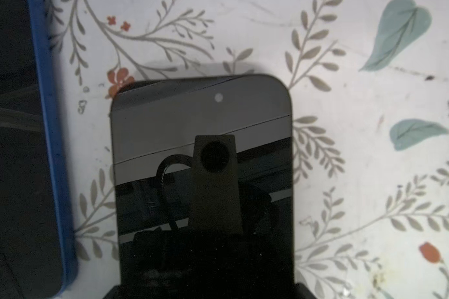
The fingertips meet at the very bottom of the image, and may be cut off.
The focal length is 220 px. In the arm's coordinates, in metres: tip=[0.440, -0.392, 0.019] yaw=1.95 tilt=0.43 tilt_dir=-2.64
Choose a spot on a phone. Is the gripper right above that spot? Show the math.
Phone: at (201, 134)
Where the gripper would land: (206, 295)
Error right in the picture ≈ -0.001 m
Error up in the picture ≈ 0.064 m
Picture right, in the arm's axes = (cos(yaw), sin(yaw)) = (cos(1.95), sin(1.95)) = (-0.370, 0.929)
Picture up, in the arm's axes = (-sin(yaw), cos(yaw)) = (-0.929, -0.370)
Move = error right × picture right + error up × picture up = -0.001 × (-0.370, 0.929) + 0.064 × (-0.929, -0.370) = (-0.059, -0.025) m
New position = tip + move = (0.440, -0.392) + (-0.059, -0.025) = (0.381, -0.417) m
Length of the move = √((-0.059)² + (-0.025)²) = 0.064 m
Lined up (within 0.02 m)? 0.064 ≥ 0.02, so no
